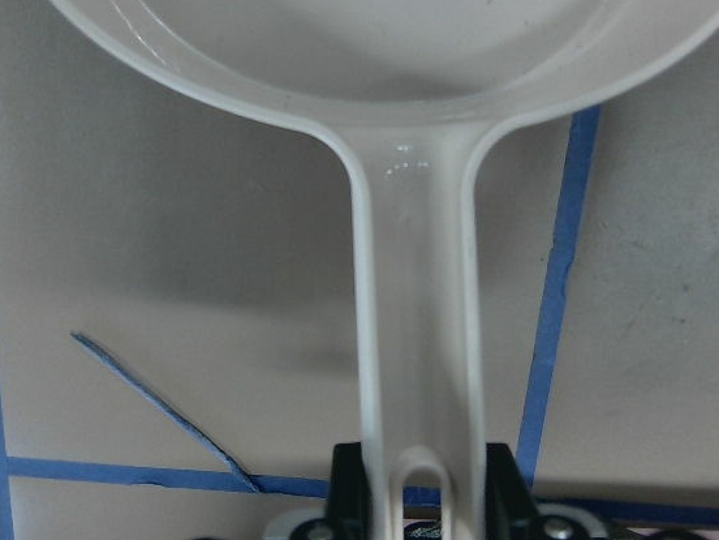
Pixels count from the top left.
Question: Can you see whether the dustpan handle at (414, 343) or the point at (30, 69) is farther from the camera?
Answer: The point at (30, 69)

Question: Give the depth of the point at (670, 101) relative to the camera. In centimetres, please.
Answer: 22.6 centimetres

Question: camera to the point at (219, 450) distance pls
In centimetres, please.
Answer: 26.9 centimetres

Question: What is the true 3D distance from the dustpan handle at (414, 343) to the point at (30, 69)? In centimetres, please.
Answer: 18.2 centimetres

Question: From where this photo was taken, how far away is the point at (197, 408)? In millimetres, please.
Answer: 264 millimetres

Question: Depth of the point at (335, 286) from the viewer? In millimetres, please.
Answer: 248 millimetres

